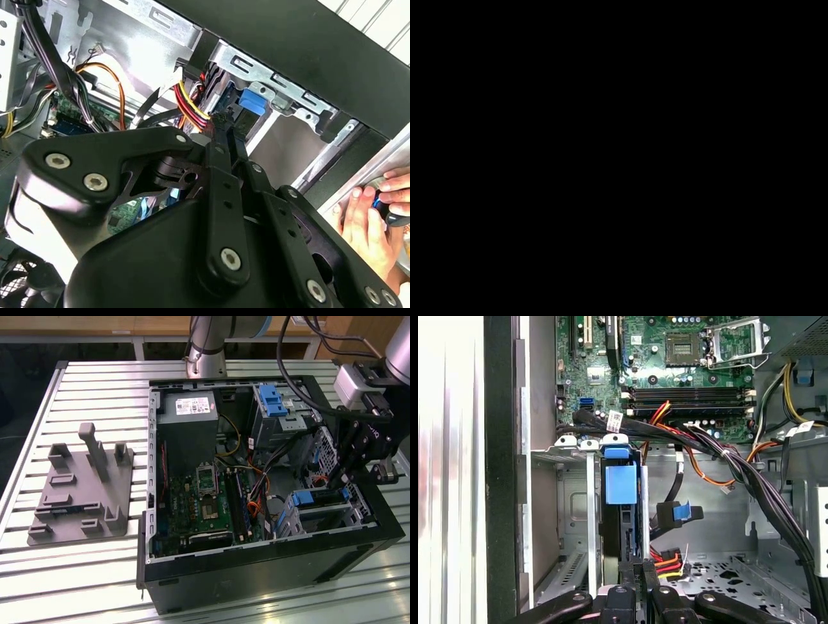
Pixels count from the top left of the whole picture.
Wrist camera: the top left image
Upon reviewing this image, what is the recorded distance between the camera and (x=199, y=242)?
7.0cm

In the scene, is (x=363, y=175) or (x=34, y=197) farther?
(x=363, y=175)

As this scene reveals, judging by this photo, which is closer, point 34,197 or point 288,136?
point 34,197

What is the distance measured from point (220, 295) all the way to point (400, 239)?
18.77 inches

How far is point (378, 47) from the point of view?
0.417 feet

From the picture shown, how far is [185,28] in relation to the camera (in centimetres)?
12.6

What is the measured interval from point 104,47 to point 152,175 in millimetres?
240

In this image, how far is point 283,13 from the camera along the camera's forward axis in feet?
0.391

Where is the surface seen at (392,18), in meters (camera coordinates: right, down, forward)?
(0.204, -0.145, 0.272)

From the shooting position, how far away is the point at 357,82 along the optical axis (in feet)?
0.447

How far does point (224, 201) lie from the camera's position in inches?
3.28

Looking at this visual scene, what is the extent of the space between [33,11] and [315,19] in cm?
16.2

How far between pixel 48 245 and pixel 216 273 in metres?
0.046

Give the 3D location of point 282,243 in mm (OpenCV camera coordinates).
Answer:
(24, 27, 77)

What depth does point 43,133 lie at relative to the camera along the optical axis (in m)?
0.308

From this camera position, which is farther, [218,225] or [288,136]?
[288,136]

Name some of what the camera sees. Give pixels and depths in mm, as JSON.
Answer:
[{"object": "blue carrier", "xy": [249, 103], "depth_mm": 154}]

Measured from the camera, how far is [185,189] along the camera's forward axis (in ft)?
0.378
